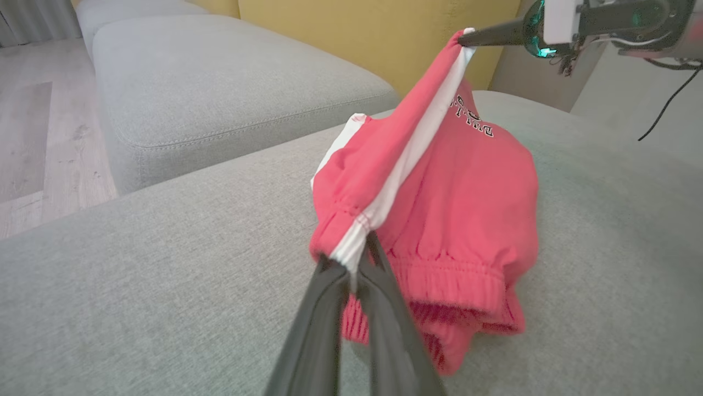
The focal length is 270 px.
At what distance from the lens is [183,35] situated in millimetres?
723

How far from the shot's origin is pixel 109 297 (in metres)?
0.15

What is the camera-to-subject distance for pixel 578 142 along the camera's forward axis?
35.2 centimetres

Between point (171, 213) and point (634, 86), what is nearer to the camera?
point (171, 213)

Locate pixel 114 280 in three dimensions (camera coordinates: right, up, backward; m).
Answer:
(-0.145, -0.043, -0.158)

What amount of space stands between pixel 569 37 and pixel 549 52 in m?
0.02

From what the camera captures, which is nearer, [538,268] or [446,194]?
[446,194]

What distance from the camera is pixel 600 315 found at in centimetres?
15.9

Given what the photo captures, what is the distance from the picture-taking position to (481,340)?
0.14 m

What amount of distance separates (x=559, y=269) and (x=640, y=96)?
3.081ft

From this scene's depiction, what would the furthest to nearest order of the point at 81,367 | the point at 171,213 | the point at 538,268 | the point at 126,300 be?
1. the point at 171,213
2. the point at 538,268
3. the point at 126,300
4. the point at 81,367

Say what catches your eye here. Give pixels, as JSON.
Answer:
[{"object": "elastic waistband", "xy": [445, 275]}]

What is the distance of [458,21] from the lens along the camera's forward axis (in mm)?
555

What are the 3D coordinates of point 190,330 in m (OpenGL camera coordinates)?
(-0.084, -0.063, -0.138)

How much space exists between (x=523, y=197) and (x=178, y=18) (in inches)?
49.93

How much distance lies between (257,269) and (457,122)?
7.79 inches

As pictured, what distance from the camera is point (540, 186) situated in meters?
0.25

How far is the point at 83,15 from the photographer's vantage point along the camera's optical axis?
122.0 centimetres
